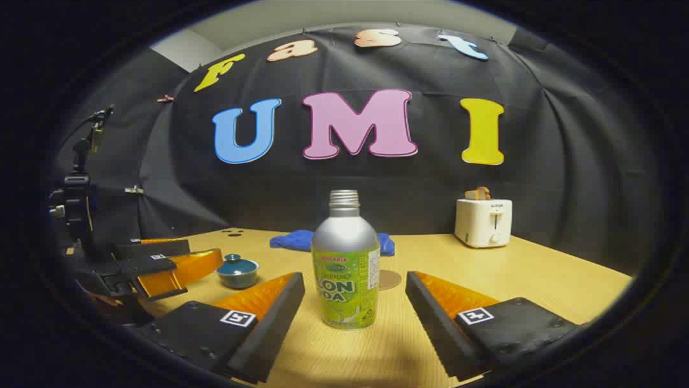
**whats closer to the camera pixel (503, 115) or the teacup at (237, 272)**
the teacup at (237, 272)

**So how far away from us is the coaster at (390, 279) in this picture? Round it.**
approximately 34 centimetres

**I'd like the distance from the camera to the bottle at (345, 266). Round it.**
approximately 16 centimetres

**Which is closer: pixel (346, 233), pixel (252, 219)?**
pixel (346, 233)

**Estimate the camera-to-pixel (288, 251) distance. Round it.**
approximately 52 centimetres

